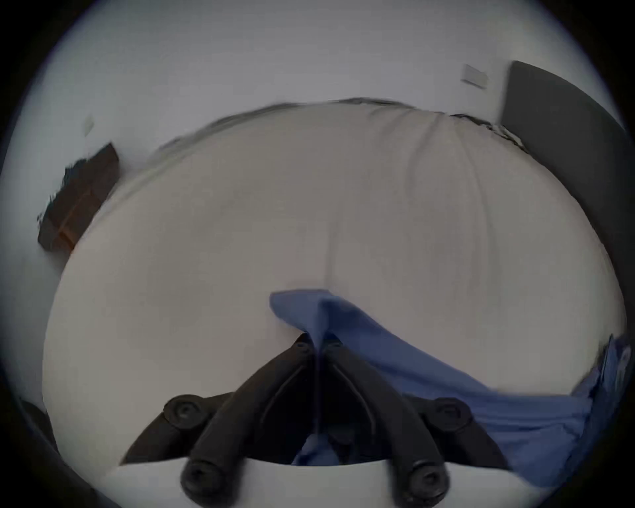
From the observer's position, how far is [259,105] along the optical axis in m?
0.619

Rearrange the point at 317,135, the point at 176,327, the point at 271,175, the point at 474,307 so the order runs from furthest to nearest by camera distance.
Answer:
the point at 317,135 → the point at 271,175 → the point at 176,327 → the point at 474,307

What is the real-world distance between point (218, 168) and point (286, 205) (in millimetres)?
277

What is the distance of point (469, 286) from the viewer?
13.1 cm

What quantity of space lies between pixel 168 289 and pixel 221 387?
0.442 ft

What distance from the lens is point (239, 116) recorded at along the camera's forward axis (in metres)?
0.629

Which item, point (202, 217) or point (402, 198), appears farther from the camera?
point (202, 217)

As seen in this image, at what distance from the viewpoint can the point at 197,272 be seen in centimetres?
18.4

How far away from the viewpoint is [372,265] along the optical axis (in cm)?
16.1

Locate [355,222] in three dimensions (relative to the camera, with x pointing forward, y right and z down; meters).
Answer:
(0.197, 0.040, -0.035)

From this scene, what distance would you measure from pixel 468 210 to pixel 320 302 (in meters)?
0.221

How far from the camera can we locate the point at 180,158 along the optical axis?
54.9 cm

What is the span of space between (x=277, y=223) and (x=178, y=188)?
350 mm

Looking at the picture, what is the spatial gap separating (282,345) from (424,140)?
1.663ft

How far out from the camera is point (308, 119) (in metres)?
0.522

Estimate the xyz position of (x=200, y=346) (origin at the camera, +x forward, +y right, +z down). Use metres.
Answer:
(0.131, -0.102, 0.080)

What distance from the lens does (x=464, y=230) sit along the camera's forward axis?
0.560ft

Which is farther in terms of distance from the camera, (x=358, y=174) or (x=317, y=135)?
(x=317, y=135)

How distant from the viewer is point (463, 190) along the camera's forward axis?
0.706ft

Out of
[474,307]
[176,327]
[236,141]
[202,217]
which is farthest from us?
[236,141]

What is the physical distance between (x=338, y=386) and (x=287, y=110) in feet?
2.844

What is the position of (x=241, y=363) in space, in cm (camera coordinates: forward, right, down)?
(12.1, -5.8, 8.4)

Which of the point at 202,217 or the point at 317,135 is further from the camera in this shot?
the point at 317,135
